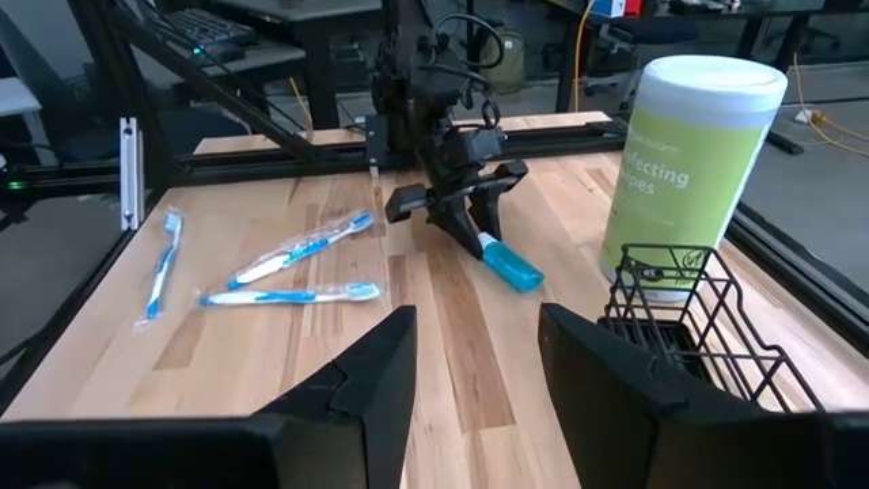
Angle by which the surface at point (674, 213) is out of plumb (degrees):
2
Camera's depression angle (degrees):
37
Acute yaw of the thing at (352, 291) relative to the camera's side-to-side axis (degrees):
1
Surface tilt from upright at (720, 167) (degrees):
1
